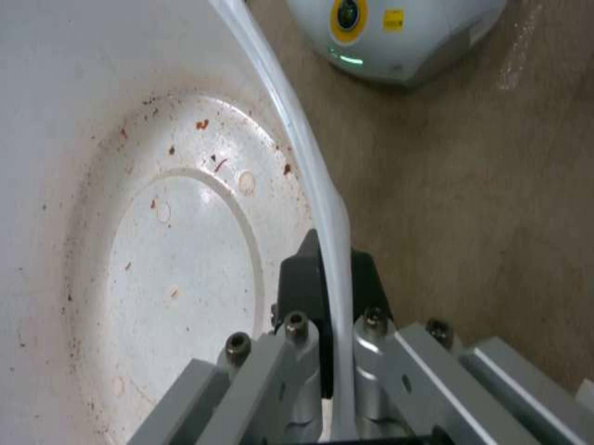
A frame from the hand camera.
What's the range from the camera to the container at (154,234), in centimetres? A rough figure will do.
The container at (154,234) sits about 19 centimetres away.
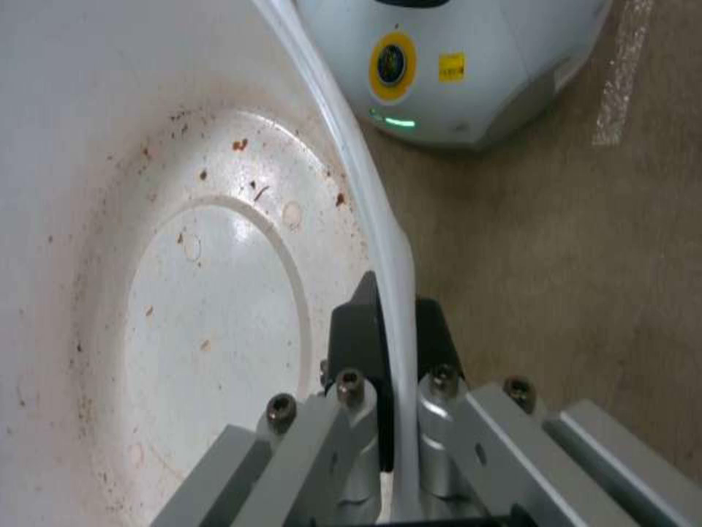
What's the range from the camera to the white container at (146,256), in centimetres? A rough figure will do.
The white container at (146,256) sits about 19 centimetres away.
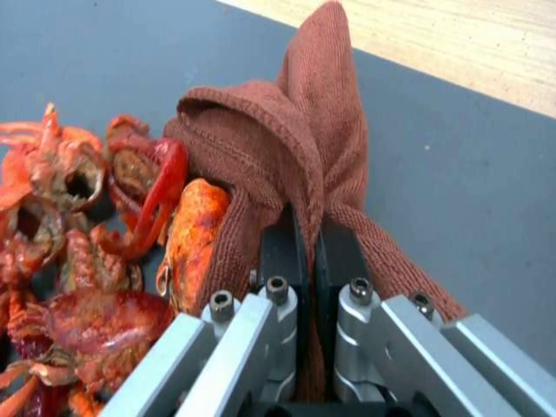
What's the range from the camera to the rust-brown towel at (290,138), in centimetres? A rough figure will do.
The rust-brown towel at (290,138) sits about 12 centimetres away.
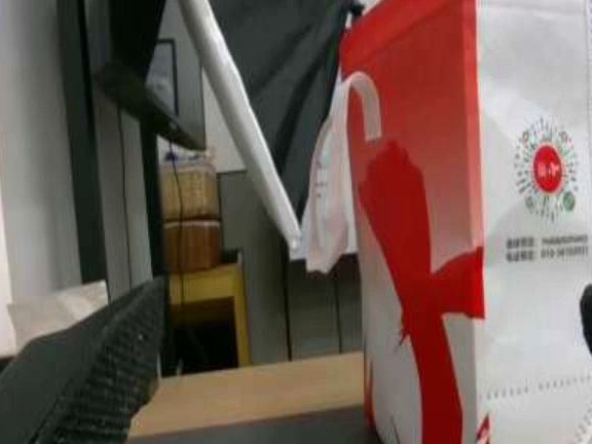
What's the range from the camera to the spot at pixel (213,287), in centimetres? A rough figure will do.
The spot at pixel (213,287) sits about 244 centimetres away.
